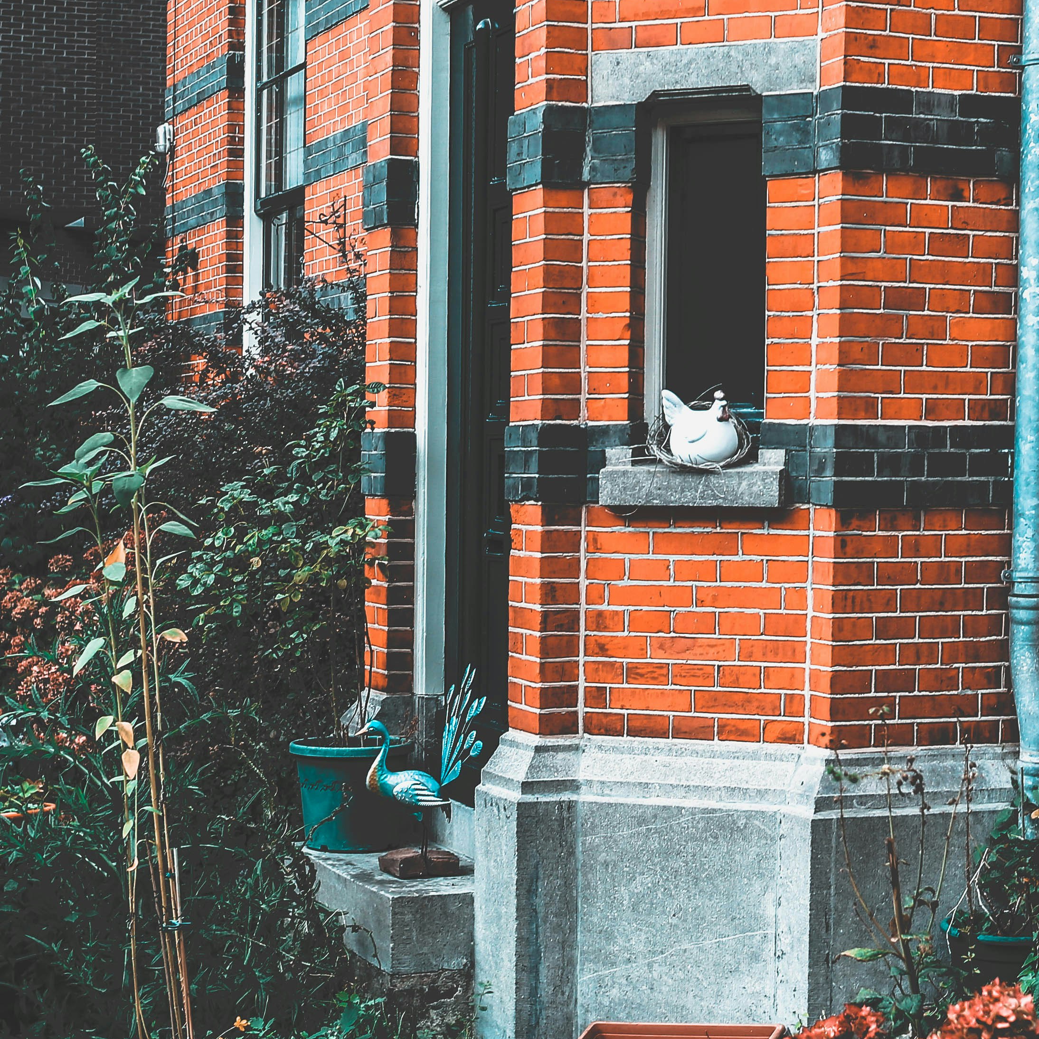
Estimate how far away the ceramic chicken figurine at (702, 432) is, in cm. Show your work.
Edge pixels: (666, 426), (744, 426)
Actual size: about 25.4 cm
Size in pixels = 744 - 666 = 78 px
Focal length: about 1740 px
Depth = focal length * actual size / size in pixels = 1740 * 25.4 / 78 = 566.6 cm
